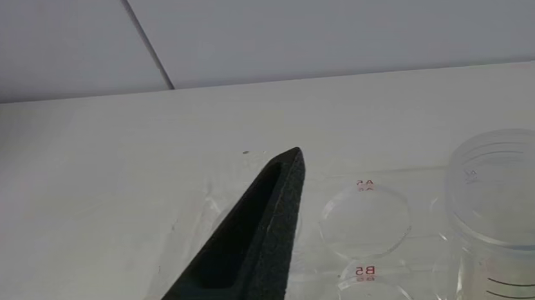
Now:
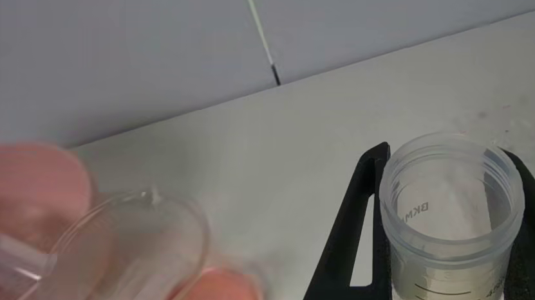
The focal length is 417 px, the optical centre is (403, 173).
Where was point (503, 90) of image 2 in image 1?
[447, 162]
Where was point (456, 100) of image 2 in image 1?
[367, 161]
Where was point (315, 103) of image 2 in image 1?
[188, 119]
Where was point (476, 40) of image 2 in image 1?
[453, 83]
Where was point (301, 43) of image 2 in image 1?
[189, 37]
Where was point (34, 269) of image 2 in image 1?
out of view
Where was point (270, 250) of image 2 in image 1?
out of view
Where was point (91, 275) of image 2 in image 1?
out of view
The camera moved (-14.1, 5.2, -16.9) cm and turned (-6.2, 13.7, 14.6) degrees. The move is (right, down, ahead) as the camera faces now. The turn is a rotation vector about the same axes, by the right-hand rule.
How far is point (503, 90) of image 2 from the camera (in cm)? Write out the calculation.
Match in image 1: (447, 162)
Lens distortion: small
Without the rotation = (447, 162) rotated by (6.2, -13.7, -14.6) degrees = (338, 119)
Parallax in x = 338 - 503 = -165 px
Pixels from centre = 338 - 403 = -65 px
Depth = (focal length * move right - pixels from centre * move ahead) / parallax = (417 * (-14.1) - (-65) * (-16.9)) / (-165) = (-5879.7 - 1098.5) / (-165) = -6978.2 / (-165) = 42.3 cm
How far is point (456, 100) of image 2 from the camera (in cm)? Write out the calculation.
Match in image 1: (367, 161)
Lens distortion: small
Without the rotation = (367, 161) rotated by (6.2, -13.7, -14.6) degrees = (255, 137)
Parallax in x = 255 - 456 = -201 px
Pixels from centre = 255 - 403 = -148 px
Depth = (focal length * move right - pixels from centre * move ahead) / parallax = (417 * (-14.1) - (-148) * (-16.9)) / (-201) = (-5879.7 - 2501.2) / (-201) = -8380.9 / (-201) = 41.7 cm
